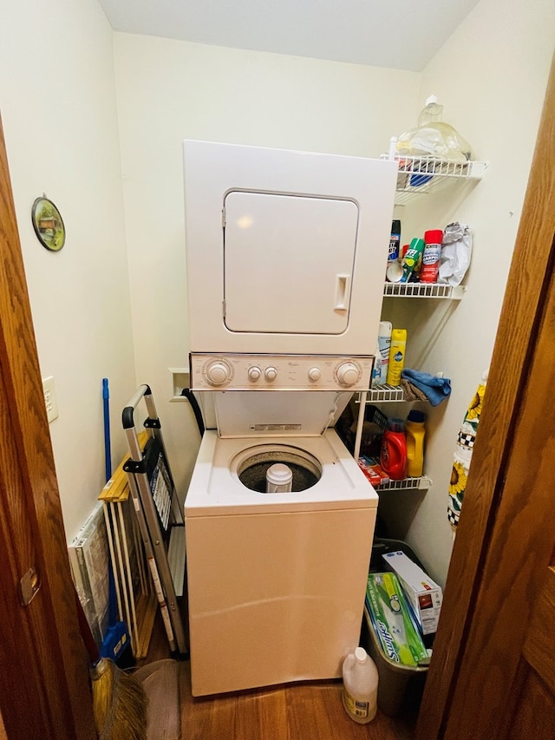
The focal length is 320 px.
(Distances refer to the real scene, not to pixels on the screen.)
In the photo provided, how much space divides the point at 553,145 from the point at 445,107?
1212 mm

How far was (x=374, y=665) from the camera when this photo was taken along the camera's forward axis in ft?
4.13

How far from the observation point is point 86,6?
3.90 feet

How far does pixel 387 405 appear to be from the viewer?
193cm

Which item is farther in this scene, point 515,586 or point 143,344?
point 143,344

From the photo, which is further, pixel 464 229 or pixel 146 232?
pixel 146 232

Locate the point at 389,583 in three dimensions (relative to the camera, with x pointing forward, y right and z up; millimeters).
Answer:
(1439, 501, -952)

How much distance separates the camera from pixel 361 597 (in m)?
1.24

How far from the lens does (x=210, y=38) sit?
1424mm

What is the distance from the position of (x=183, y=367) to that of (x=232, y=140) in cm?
118

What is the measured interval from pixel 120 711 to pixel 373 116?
8.85 ft

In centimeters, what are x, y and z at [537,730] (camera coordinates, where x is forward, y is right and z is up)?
(64, 52, -72)

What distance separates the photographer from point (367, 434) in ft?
5.73

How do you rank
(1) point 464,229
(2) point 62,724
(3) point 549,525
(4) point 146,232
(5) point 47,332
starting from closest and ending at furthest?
(3) point 549,525 < (2) point 62,724 < (5) point 47,332 < (1) point 464,229 < (4) point 146,232

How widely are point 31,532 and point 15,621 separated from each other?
154 millimetres

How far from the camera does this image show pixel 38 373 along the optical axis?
633mm

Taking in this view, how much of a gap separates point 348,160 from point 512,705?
57.3 inches

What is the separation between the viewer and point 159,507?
53.2 inches

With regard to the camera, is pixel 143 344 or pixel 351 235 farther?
pixel 143 344

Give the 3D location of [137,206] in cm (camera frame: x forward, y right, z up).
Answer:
(160, -70, 81)

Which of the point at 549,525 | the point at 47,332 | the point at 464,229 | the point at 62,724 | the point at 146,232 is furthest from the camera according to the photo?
the point at 146,232

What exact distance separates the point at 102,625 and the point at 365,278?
5.62 ft

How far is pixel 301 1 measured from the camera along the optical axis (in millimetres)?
1253
